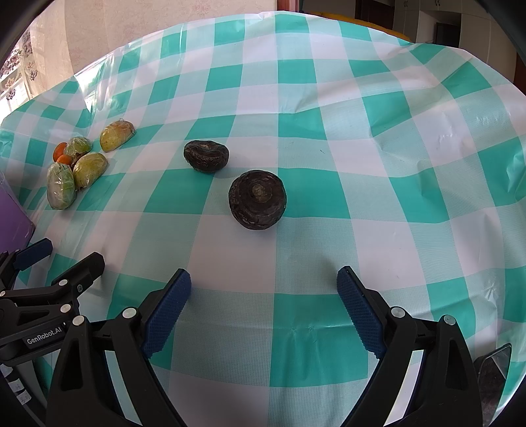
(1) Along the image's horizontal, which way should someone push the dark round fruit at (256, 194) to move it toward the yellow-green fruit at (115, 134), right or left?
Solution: left
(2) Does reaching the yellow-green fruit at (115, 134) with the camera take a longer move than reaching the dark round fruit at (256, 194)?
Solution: yes
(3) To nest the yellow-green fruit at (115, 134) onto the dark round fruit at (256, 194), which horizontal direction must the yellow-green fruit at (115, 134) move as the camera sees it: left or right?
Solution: right
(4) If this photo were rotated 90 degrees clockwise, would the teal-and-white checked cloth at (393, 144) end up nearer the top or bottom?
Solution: bottom
